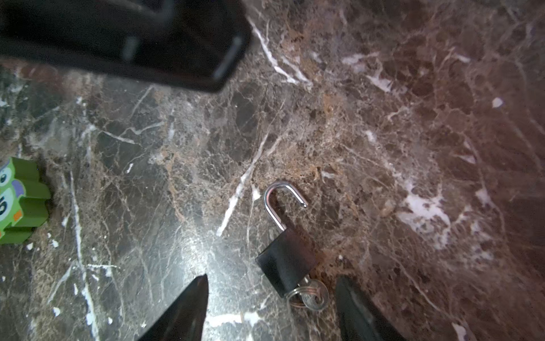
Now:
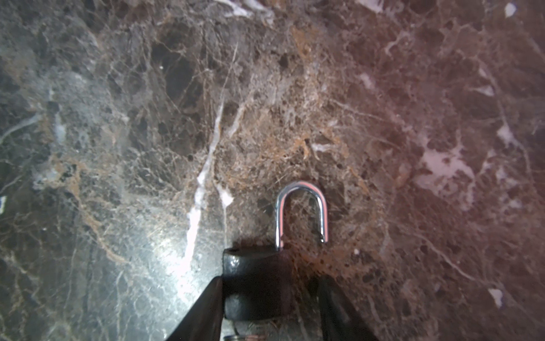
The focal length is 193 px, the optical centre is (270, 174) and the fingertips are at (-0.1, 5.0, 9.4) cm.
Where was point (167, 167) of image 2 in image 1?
[224, 166]
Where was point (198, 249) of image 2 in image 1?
[230, 223]
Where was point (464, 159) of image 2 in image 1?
[442, 208]
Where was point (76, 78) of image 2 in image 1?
[187, 105]
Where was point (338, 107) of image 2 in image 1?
[345, 149]
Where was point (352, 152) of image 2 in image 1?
[350, 183]
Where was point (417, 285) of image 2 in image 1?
[386, 299]
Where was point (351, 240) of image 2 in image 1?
[337, 247]
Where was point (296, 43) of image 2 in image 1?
[323, 104]
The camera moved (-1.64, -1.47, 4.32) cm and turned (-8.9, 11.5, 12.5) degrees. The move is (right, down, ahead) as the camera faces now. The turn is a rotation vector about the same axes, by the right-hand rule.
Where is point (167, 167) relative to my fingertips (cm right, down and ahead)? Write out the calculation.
Match in image 1: (224, 166)
Lens distortion: small
With the camera's turn undone = (224, 166) rotated by (8.9, -11.5, -12.5) degrees = (175, 150)
Disparity in y = 150 − 167 = -17 px
Pixels from centre = 150 − 174 = -24 px
Depth = (focal length × move down − pixels from centre × move ahead) ÷ disparity = (193 × (-1.47) − (-24) × 4.32) ÷ (-17) = (-283.71 − (-103.68)) ÷ (-17) = -180.03 ÷ (-17) = 10.6 cm
Right of the camera = (x − centre x) × depth ÷ focal length = (167 − 270) × 10.6 ÷ 193 = -5.7 cm
Down from the camera = (y − centre y) × depth ÷ focal length = (167 − 174) × 10.6 ÷ 193 = -0.4 cm
From the fingertips = (right, down, depth) − fingertips = (-5.7, -0.4, 10.6) − (-0.1, 5.0, 9.4) = (-5.6, -5.4, 1.2) cm
Between the fingers? no
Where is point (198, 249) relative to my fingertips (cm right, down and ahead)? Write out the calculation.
Match in image 1: (230, 223)
Lens distortion: small
With the camera's turn undone = (230, 223) rotated by (8.9, -11.5, -12.5) degrees = (198, 206)
Disparity in y = 206 − 249 = -43 px
Pixels from centre = 206 − 174 = 32 px
Depth = (focal length × move down − pixels from centre × move ahead) ÷ disparity = (193 × (-1.47) − 32 × 4.32) ÷ (-43) = (-283.71 − 138.24) ÷ (-43) = -421.95 ÷ (-43) = 9.8 cm
Right of the camera ≈ -3.6 cm
Down from the camera ≈ 3.5 cm
From the fingertips = (right, down, depth) − fingertips = (-3.6, 3.5, 9.8) − (-0.1, 5.0, 9.4) = (-3.5, -1.5, 0.4) cm
Between the fingers? maybe
